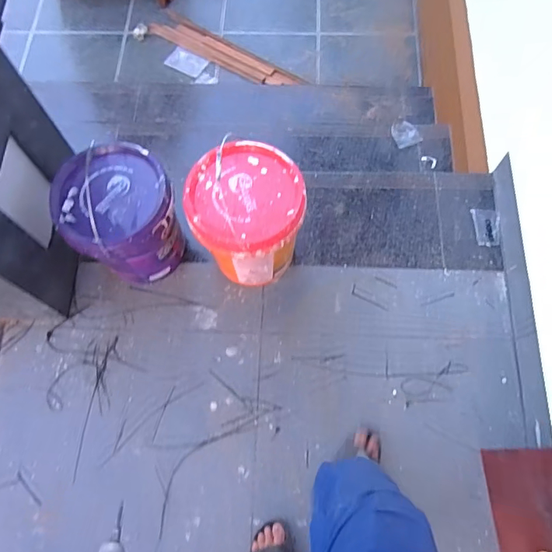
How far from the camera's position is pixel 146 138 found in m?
1.841

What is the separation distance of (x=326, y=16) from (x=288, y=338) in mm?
1909

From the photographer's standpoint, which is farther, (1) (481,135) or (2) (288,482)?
(1) (481,135)

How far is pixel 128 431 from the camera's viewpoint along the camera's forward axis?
132.6cm

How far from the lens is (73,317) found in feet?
4.720

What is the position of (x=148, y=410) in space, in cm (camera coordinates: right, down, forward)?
(-36.6, 38.6, 134.3)

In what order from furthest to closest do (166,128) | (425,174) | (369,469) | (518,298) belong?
(166,128) → (425,174) → (518,298) → (369,469)

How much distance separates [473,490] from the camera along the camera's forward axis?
1264 mm

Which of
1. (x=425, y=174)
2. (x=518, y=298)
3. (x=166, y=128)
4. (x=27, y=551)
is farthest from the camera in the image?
(x=166, y=128)

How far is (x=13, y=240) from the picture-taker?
45.44 inches

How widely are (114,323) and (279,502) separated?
708 mm

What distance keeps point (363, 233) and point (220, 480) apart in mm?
858

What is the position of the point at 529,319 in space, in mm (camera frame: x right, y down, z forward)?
(745, 129, 1370)

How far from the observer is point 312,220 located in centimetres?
154.3

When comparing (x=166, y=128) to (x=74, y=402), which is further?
(x=166, y=128)

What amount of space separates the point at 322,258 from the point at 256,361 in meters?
0.387

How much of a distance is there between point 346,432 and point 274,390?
0.232 meters

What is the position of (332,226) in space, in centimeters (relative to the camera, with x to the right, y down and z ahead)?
(18.5, -16.2, 153.5)

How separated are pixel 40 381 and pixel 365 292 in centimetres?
100.8

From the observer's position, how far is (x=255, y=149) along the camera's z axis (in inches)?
48.24

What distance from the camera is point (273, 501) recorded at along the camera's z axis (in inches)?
48.89

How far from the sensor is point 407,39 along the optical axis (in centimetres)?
224.8

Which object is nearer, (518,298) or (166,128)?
(518,298)
